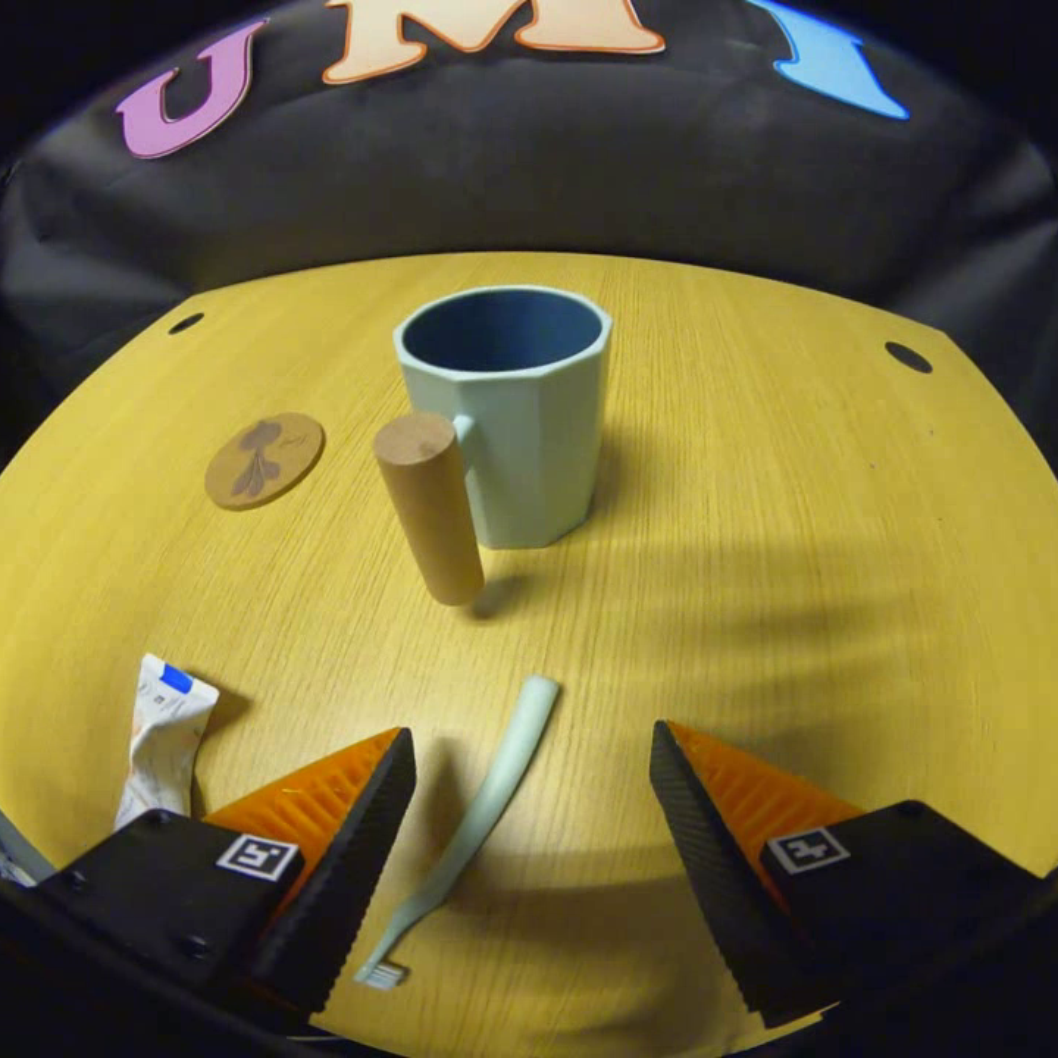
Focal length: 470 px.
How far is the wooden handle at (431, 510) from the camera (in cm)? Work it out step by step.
Physical span ≈ 2.0 cm
Edge pixels: (399, 522), (467, 498)
Span in pixels = sqrt((467 - 399)^2 + (522 - 498)^2) = 72 px
Distance from the camera = focal length * physical span / span in pixels = 470 * 2.0 / 72 = 13.1 cm
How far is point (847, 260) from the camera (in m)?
0.38
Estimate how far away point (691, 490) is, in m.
0.23
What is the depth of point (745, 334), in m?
0.33
